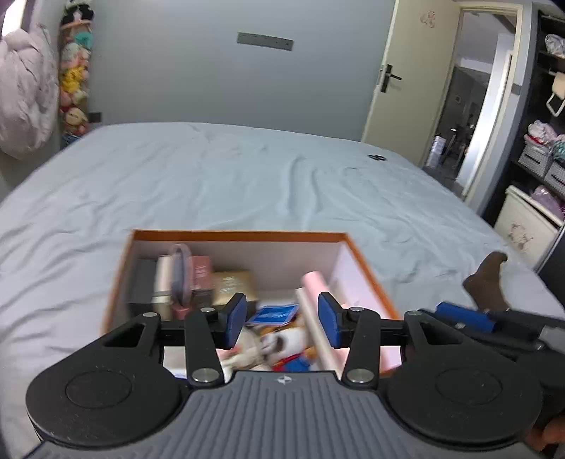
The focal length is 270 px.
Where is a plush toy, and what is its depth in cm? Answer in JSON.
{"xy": [282, 344], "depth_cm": 26.4}
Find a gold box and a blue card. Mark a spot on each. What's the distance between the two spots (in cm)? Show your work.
Gold box: at (234, 282), depth ~ 33.0 cm
Blue card: at (277, 314), depth ~ 31.5 cm
Offset in the image plane ~ 6.6 cm
Depth offset = 33.0 - 31.5 = 1.5 cm
Straight-line distance = sqrt(offset in the image plane**2 + depth offset**2) = sqrt(6.6**2 + 1.5**2) = 6.8 cm
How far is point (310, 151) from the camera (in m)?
1.024
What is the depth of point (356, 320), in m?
0.104
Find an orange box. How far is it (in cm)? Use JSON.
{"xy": [240, 235], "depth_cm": 32.3}
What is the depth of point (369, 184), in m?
0.864
